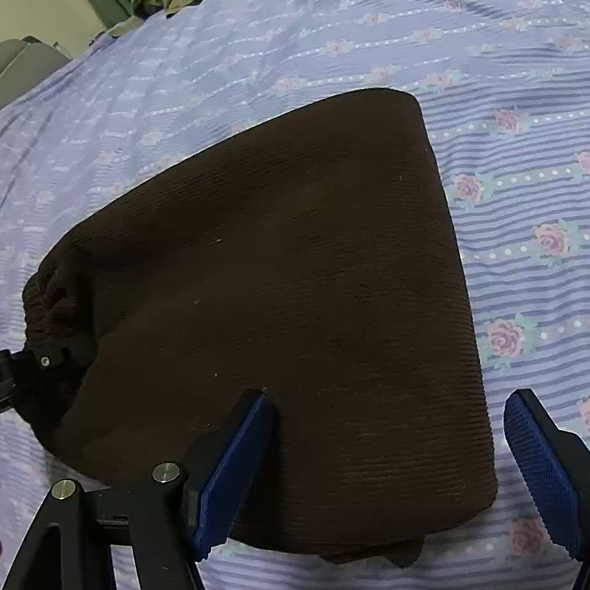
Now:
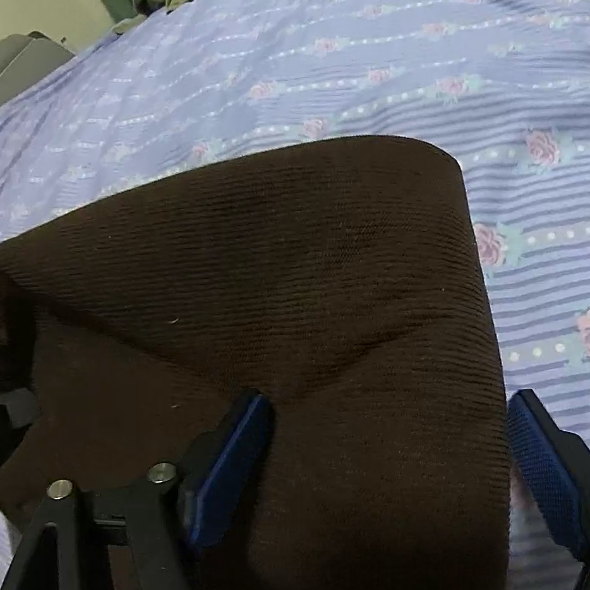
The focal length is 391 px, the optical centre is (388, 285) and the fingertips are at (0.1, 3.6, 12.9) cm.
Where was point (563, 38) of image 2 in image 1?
[525, 39]
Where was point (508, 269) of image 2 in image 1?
[484, 202]
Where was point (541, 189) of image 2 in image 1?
[506, 149]
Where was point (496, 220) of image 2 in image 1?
[474, 171]
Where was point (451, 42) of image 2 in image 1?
[437, 44]
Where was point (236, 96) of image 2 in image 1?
[263, 89]
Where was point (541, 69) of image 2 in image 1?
[507, 64]
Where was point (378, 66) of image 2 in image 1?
[379, 64]
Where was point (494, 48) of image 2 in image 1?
[471, 49]
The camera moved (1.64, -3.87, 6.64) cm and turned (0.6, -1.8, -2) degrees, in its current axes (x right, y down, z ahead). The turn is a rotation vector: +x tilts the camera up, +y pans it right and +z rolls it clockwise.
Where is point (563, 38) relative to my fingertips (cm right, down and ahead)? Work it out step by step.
Match in image 1: (525, 39)
Lens distortion: too large to triangulate
Depth by eye ≈ 21.7 cm
Right of the camera ≈ 12.5 cm
Down from the camera ≈ -17.6 cm
From the fingertips = (right, down, depth) − fingertips = (12.5, -17.6, 21.7) − (0.1, 3.6, 12.9) = (12.4, -21.2, 8.8) cm
Between the fingers? no
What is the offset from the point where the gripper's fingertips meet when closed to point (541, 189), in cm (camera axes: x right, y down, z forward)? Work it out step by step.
Match in image 1: (506, 149)
Lens distortion: too large to triangulate
Depth by eye ≈ 16.4 cm
Right of the camera ≈ 7.0 cm
Down from the camera ≈ -4.3 cm
From the fingertips = (right, down, depth) − fingertips = (7.0, -4.3, 16.4) − (0.1, 3.6, 12.9) = (6.9, -7.9, 3.5) cm
Between the fingers? no
